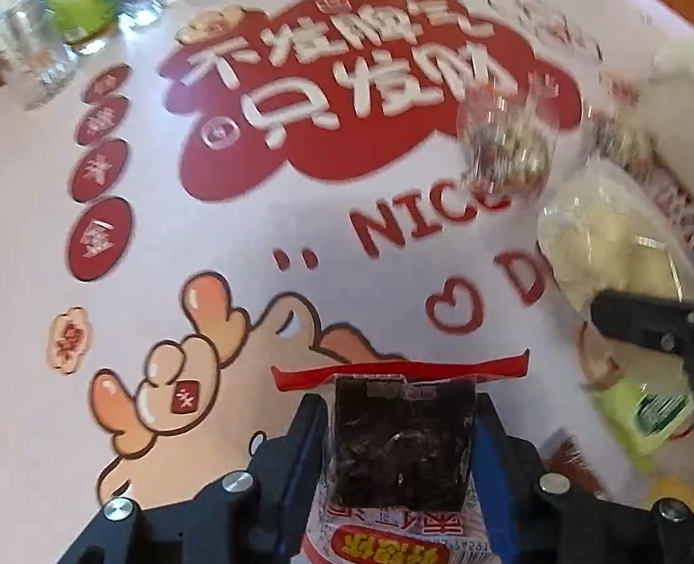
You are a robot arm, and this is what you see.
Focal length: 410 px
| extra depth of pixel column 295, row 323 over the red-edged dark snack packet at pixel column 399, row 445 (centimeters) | 8.7 |
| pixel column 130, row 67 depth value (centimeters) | 31.5 |
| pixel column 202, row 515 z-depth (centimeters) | 6.6 |
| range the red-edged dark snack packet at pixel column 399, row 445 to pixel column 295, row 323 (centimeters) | 9.8 |
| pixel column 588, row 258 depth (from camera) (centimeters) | 12.6 |
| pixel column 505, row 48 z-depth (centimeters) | 29.7 |
